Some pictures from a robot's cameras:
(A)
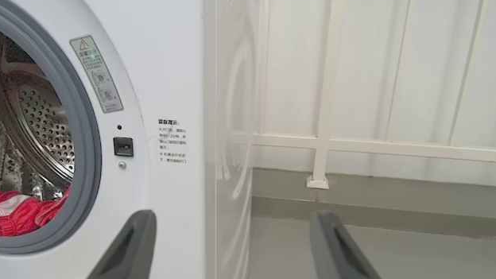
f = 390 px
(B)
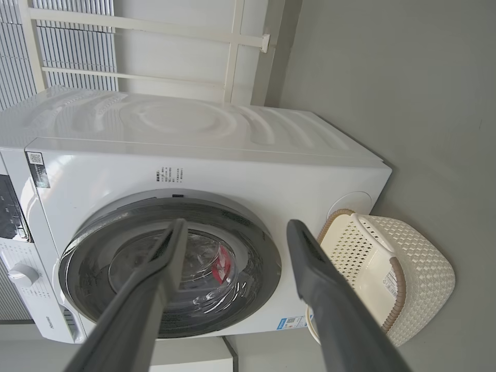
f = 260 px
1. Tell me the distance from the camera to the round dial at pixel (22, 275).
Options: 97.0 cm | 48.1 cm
48.1 cm
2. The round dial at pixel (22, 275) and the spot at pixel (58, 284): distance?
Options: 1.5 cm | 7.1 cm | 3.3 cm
7.1 cm
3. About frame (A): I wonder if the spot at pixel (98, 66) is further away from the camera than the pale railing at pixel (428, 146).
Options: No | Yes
No
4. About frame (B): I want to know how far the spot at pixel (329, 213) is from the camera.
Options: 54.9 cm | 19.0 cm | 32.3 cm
54.9 cm
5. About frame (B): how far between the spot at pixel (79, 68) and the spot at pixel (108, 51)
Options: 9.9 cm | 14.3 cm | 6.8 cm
14.3 cm
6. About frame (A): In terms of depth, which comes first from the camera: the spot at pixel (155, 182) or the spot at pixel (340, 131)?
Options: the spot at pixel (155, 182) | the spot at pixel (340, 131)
the spot at pixel (155, 182)
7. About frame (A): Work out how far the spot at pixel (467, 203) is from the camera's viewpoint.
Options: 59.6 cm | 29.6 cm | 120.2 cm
120.2 cm
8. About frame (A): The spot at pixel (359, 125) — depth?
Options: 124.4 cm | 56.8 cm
124.4 cm
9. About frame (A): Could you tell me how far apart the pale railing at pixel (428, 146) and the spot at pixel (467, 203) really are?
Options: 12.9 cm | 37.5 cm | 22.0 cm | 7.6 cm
22.0 cm
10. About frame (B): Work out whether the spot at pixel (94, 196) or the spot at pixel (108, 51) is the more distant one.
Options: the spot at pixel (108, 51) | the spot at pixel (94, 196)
the spot at pixel (108, 51)
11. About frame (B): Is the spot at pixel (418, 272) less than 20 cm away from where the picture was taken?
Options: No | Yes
No
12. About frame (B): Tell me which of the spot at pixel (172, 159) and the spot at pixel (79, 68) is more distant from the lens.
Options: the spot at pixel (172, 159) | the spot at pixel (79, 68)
the spot at pixel (79, 68)
